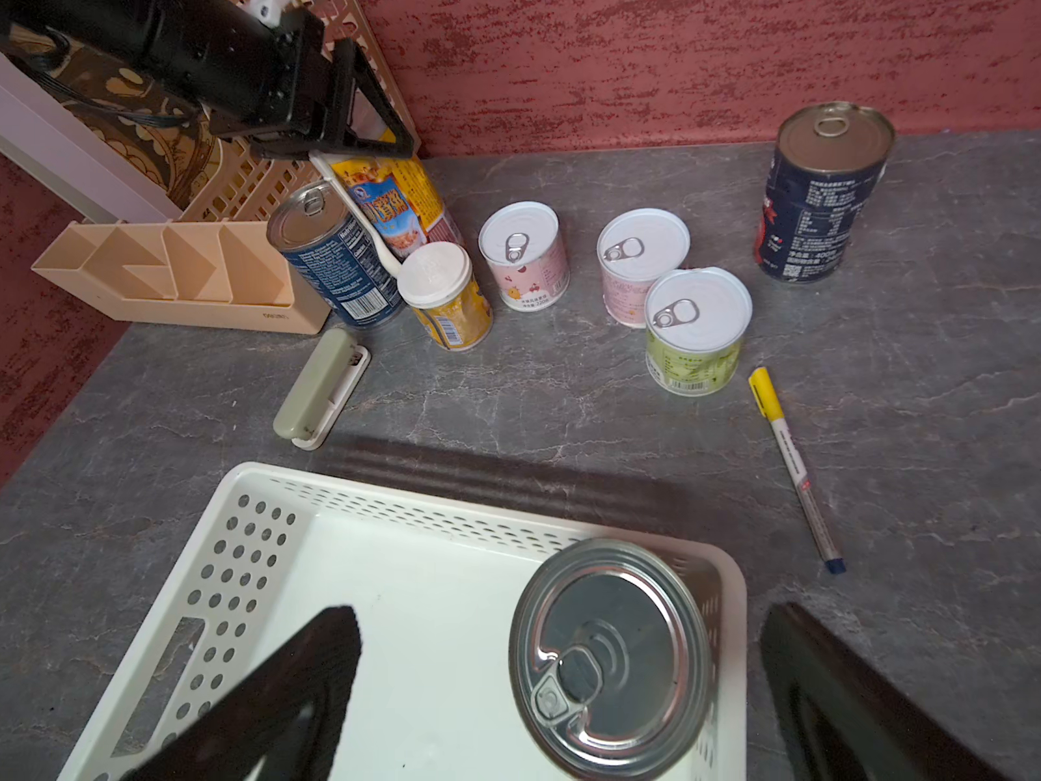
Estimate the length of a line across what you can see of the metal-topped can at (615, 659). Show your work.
Physical size ≈ 8.6 cm
Opposite edges: (509, 659), (712, 659)
Apparent size = 712 − 509 = 203 px
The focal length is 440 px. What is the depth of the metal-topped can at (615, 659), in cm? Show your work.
Distance = focal length × physical size ÷ apparent size = 440 × 8.6 ÷ 203 = 18.6 cm
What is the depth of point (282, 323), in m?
0.468
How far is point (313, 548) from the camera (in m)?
0.356
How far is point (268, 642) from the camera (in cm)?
32.7
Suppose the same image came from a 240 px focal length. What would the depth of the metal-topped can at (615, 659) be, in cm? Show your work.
Distance = focal length × physical size ÷ apparent size = 240 × 8.6 ÷ 203 = 10.2 cm
